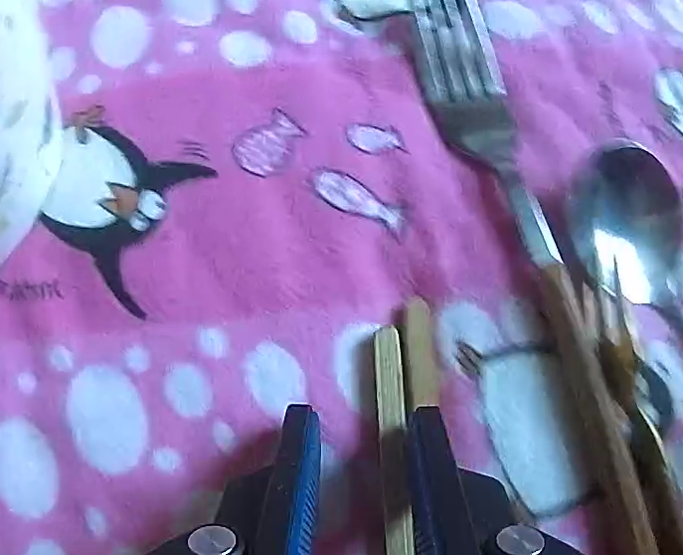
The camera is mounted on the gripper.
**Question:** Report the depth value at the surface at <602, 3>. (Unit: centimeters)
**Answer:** Approximately 18.6 centimeters.

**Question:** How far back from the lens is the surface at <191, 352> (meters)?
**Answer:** The camera is 0.134 meters from the surface at <191, 352>.

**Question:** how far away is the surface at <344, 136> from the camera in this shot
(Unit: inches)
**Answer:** About 6.2 inches from the camera.

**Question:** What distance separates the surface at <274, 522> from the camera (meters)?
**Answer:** Depth: 0.086 meters.

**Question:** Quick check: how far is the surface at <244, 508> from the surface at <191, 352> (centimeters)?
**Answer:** Straight line: 5.0 centimeters.

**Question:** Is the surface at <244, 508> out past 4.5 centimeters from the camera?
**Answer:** yes

